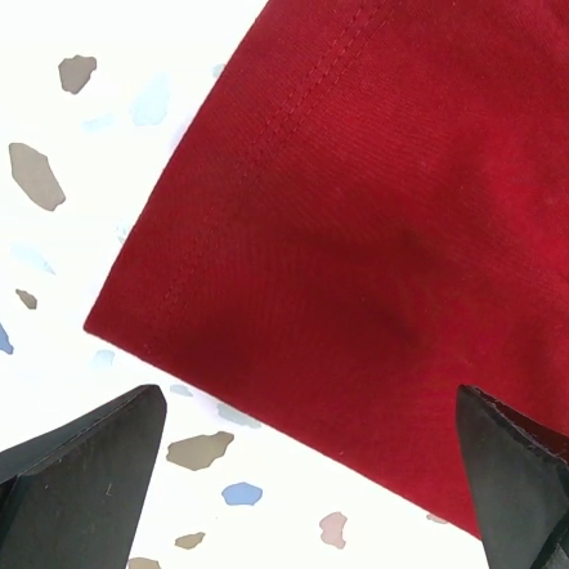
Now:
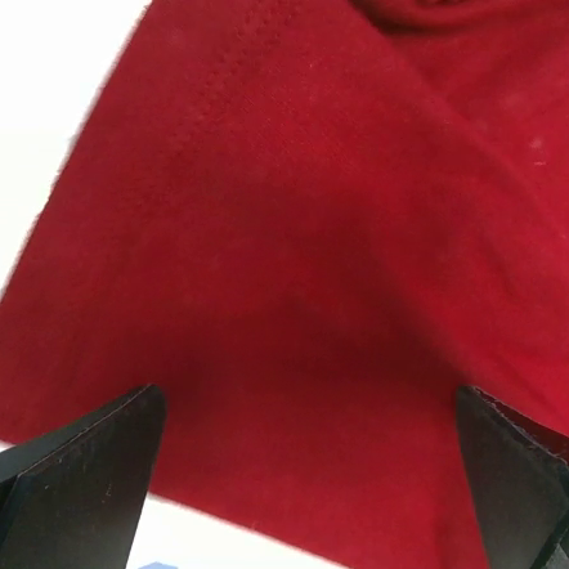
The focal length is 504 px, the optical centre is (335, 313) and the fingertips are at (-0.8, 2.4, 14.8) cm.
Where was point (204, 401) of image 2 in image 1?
[309, 328]
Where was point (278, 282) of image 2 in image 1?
[393, 216]
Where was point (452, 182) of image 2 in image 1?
out of view
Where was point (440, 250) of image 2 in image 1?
[549, 192]
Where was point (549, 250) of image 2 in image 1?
out of view
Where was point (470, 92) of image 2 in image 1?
out of view
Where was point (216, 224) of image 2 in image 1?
[342, 155]
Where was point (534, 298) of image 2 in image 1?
out of view
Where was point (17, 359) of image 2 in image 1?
[147, 272]
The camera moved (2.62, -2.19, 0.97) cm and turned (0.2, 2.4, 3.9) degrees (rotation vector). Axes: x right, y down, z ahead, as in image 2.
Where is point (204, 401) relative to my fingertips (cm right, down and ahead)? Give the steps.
In image 1: (309, 328)
Lens distortion: small
Without the rotation = (309, 328) rotated by (-0.2, -2.4, -3.9) degrees = (289, 332)
Parallax in x = 289 - 204 = 85 px
Pixels from centre = 289 - 335 = -46 px
Depth = (focal length * move right - pixels from centre * move ahead) / parallax = (504 * 2.62 - (-46) * 0.97) / 85 = (1320.48 - (-44.62)) / 85 = 1365.1 / 85 = 16.1 cm
Right of the camera = (x - centre x) * depth / focal length = (204 - 335) * 16.1 / 504 = -4.2 cm
Down from the camera = (y - centre y) * depth / focal length = (401 - 313) * 16.1 / 504 = 2.8 cm
Offset = (right, down, depth) - fingertips = (-4.2, 2.8, 16.1) - (-0.8, 2.4, 14.8) = (-3.4, 0.4, 1.3) cm
Would the fingertips close on that exact spot? maybe
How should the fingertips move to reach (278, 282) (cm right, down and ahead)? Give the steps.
In image 1: (393, 216)
Lens distortion: small
Without the rotation = (393, 216) rotated by (-0.2, -2.4, -3.9) degrees = (365, 215)
Parallax in x = 365 - 278 = 87 px
Pixels from centre = 365 - 335 = 30 px
Depth = (focal length * move right - pixels from centre * move ahead) / parallax = (504 * 2.62 - 30 * 0.97) / 87 = (1320.48 - 29.1) / 87 = 1291.38 / 87 = 14.8 cm
Right of the camera = (x - centre x) * depth / focal length = (278 - 335) * 14.8 / 504 = -1.7 cm
Down from the camera = (y - centre y) * depth / focal length = (282 - 313) * 14.8 / 504 = -0.9 cm
Offset = (right, down, depth) - fingertips = (-1.7, -0.9, 14.8) - (-0.8, 2.4, 14.8) = (-0.9, -3.3, 0.0) cm
Would the fingertips close on that exact spot? no
